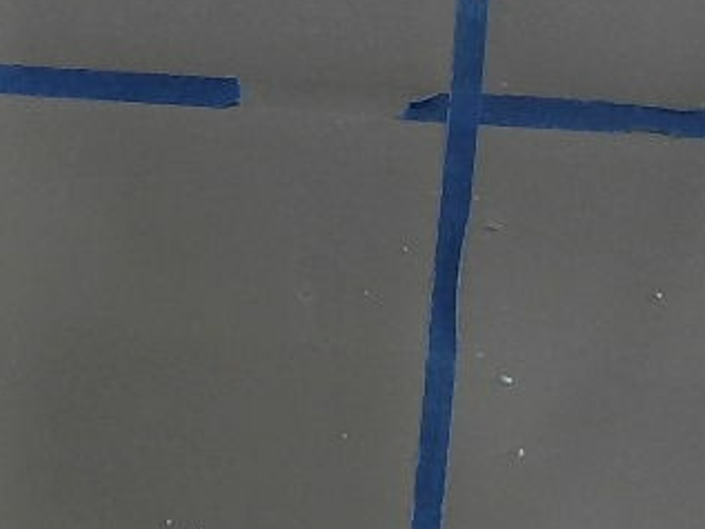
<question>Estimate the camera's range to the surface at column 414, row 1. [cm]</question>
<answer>32.8 cm</answer>
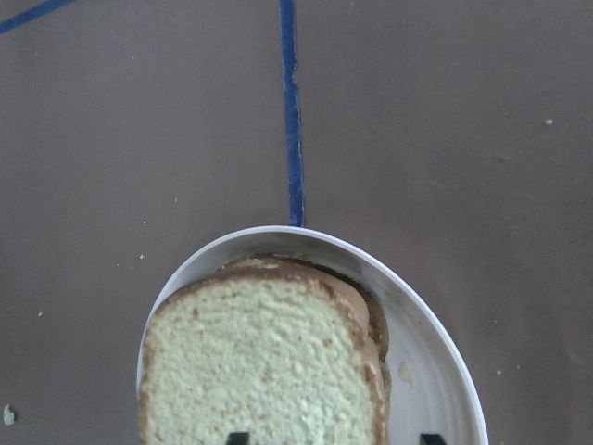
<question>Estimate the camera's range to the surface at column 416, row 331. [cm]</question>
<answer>21.4 cm</answer>
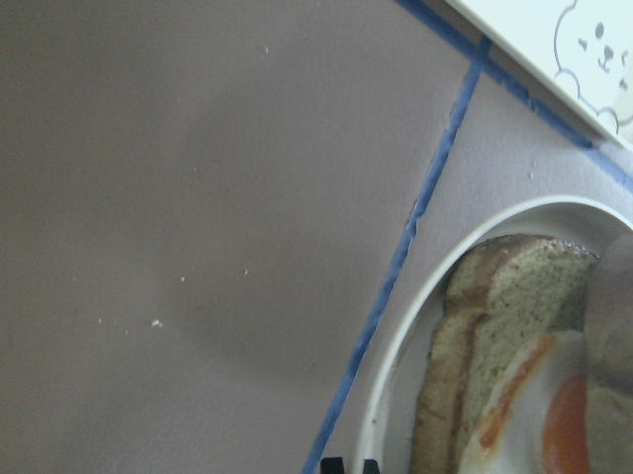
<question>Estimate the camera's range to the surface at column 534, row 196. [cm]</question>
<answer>32.8 cm</answer>
